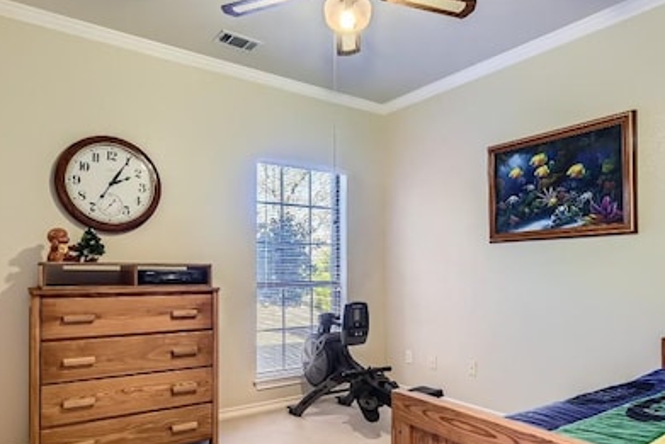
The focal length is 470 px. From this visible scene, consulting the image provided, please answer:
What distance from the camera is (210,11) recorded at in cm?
303

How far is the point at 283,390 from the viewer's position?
3783mm

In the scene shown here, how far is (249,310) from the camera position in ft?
12.1

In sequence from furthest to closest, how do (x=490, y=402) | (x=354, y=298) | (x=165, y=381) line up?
(x=354, y=298), (x=490, y=402), (x=165, y=381)

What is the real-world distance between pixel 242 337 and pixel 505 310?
201 centimetres

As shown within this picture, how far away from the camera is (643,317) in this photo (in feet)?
8.72

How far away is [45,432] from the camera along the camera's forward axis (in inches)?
94.5

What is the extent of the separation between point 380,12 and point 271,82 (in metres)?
1.26

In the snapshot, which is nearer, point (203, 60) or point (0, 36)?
point (0, 36)

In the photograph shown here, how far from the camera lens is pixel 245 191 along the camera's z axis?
3.76m

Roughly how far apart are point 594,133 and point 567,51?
606mm

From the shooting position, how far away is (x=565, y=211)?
3.09 meters

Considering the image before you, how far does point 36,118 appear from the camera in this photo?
302 cm

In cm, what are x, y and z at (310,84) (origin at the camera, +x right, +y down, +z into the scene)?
(-18, -113, 411)

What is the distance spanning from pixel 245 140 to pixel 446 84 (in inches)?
66.7

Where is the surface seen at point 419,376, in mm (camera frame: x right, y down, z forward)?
(764, 1369, 4000)

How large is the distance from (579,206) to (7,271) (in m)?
3.55

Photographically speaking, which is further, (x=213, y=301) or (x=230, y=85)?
(x=230, y=85)

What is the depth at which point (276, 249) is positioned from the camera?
155 inches

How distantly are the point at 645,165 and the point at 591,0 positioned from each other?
1.01 m

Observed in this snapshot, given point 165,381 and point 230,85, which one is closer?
point 165,381

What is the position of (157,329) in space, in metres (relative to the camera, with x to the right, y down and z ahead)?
(-1.04, 0.65, 2.79)

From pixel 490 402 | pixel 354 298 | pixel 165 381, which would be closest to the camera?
pixel 165 381
